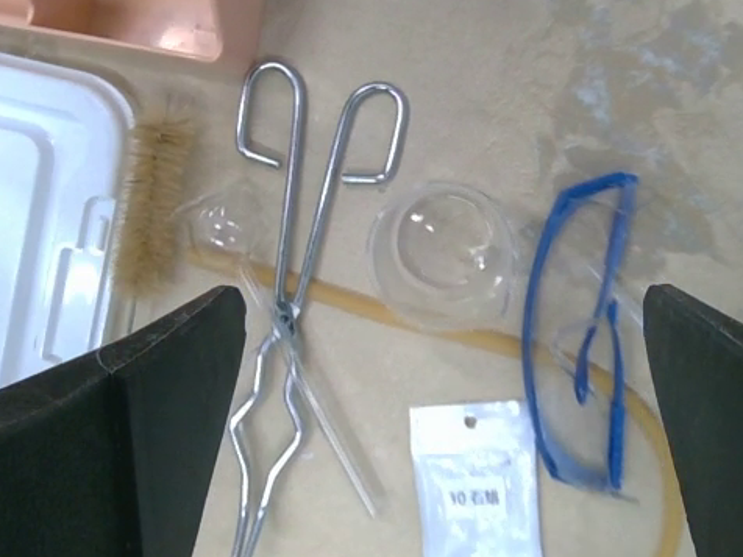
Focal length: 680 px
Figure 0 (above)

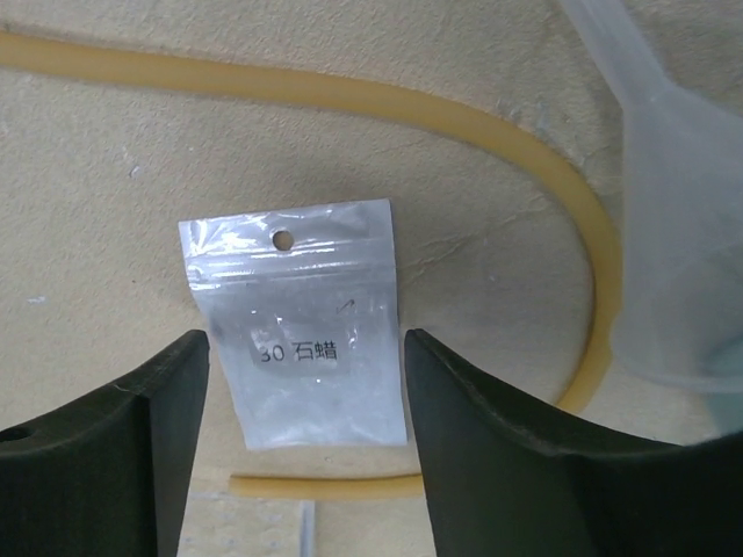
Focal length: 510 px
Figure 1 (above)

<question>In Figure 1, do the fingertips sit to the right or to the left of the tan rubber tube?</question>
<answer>right</answer>
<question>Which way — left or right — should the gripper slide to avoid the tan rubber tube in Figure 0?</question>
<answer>right</answer>
